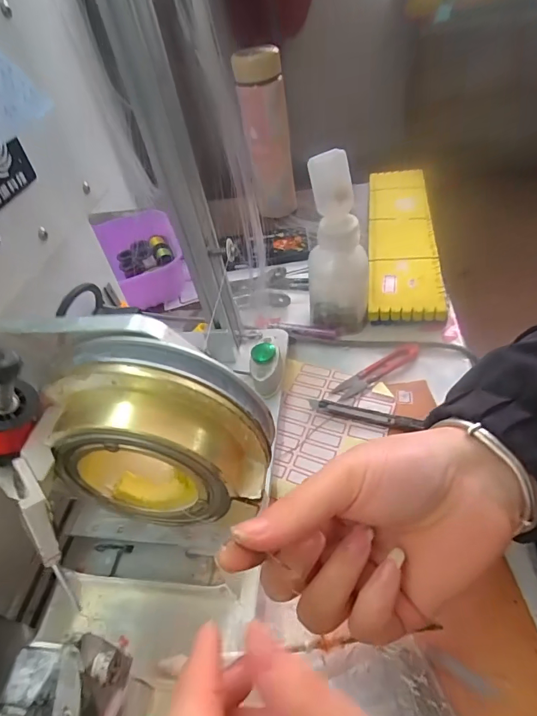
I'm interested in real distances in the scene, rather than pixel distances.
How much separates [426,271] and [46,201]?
15.37 inches

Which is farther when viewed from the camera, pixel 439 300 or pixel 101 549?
pixel 439 300

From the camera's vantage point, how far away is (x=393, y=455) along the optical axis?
20.3 centimetres

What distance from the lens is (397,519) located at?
0.640ft

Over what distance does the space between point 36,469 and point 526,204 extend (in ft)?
6.992

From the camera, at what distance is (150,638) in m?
0.272

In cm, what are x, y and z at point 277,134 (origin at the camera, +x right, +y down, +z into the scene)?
(1.3, -32.2, 60.4)

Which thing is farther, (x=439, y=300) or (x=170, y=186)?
(x=439, y=300)

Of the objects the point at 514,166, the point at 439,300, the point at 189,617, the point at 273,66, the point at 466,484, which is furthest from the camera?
the point at 514,166

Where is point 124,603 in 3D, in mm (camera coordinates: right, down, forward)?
(-97, 165, 289)

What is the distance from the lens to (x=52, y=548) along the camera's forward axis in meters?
0.175

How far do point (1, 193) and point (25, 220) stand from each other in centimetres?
2.4

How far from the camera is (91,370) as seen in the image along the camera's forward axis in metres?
0.185

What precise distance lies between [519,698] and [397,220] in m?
0.511

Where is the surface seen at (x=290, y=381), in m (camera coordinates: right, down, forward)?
(0.023, 0.024, 0.431)

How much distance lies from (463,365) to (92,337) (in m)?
0.345

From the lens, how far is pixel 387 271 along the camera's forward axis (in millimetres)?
499

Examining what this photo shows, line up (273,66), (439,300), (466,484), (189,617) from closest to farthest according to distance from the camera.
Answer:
(466,484) < (189,617) < (439,300) < (273,66)

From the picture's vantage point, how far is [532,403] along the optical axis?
0.714 ft

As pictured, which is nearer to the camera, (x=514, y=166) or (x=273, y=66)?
(x=273, y=66)

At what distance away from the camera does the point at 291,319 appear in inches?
20.00

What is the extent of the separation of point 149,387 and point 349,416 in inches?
9.55

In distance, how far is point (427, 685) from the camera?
0.248 m
